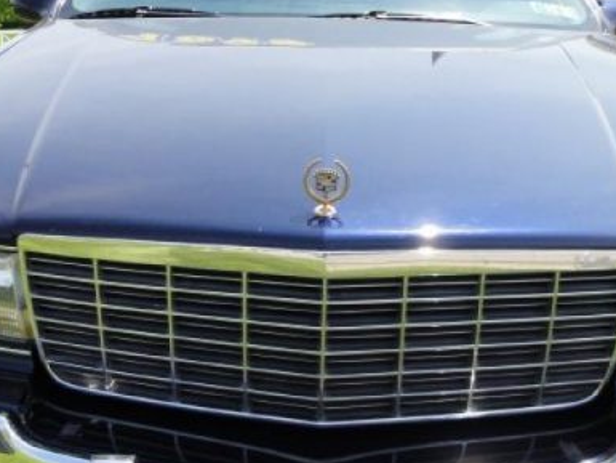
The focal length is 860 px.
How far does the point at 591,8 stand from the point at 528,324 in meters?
1.67

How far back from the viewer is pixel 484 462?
1605 mm

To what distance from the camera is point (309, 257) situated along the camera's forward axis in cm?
149

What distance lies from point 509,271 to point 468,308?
0.33 feet

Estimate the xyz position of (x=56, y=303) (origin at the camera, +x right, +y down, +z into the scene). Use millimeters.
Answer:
(-485, 139, 1647)

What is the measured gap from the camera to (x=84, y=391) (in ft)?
5.53

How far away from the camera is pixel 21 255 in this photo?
5.33 feet

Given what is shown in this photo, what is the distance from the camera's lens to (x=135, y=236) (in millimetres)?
1550

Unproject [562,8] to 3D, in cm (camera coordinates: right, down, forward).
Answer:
(84, -73, 286)

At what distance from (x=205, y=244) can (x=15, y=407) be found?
499 millimetres

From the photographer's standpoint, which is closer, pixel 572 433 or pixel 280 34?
pixel 572 433

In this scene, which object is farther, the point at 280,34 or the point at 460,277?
the point at 280,34

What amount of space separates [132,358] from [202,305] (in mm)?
190

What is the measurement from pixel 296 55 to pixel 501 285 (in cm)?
90

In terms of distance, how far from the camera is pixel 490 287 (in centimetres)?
157

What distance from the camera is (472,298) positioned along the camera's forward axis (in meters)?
1.57

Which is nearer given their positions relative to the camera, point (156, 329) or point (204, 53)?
point (156, 329)

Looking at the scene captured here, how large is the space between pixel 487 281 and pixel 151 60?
43.7 inches

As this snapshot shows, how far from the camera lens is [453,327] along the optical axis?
158 cm

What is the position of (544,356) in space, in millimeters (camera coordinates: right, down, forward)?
(448, 236, 1634)

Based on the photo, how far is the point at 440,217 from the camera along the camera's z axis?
1.55 meters
